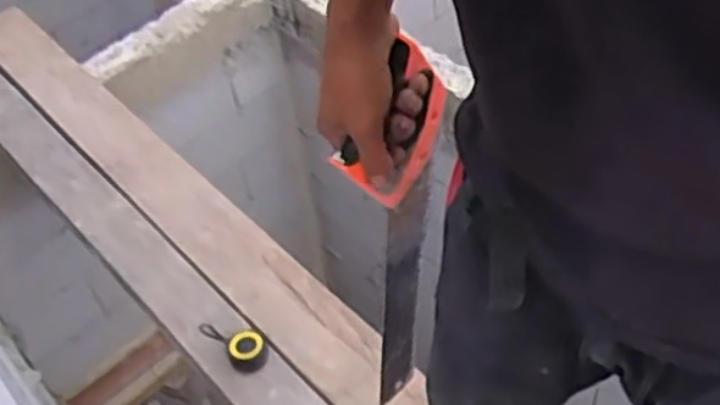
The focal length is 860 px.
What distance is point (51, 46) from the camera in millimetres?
2118

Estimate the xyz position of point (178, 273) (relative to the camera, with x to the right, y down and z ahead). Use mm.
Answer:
(-360, 142, 1659)

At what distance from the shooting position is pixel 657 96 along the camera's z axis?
31.0 centimetres

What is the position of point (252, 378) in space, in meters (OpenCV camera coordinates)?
(-0.194, 0.313, 1.495)

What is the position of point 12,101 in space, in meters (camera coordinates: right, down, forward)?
(-0.868, -0.250, 2.079)

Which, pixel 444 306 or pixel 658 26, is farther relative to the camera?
pixel 444 306

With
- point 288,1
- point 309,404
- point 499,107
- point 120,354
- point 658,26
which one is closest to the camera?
point 658,26

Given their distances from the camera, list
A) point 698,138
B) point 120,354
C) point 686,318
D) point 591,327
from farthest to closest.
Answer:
1. point 120,354
2. point 591,327
3. point 686,318
4. point 698,138

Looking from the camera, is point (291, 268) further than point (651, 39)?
Yes

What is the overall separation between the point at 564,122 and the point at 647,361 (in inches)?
10.32

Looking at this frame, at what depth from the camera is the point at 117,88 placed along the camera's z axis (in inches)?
89.64

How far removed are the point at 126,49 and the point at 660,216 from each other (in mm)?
2156

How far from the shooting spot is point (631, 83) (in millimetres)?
308

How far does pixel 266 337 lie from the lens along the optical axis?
153.0cm

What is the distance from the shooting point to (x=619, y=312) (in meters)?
0.518

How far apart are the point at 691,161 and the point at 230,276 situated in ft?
4.392

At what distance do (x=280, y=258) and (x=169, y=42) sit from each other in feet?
3.303

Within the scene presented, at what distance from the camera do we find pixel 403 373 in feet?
3.503

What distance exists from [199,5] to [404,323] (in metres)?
1.690

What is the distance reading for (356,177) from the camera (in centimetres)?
72.0

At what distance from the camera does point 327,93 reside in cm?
65.8

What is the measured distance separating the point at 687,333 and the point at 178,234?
1.425 meters
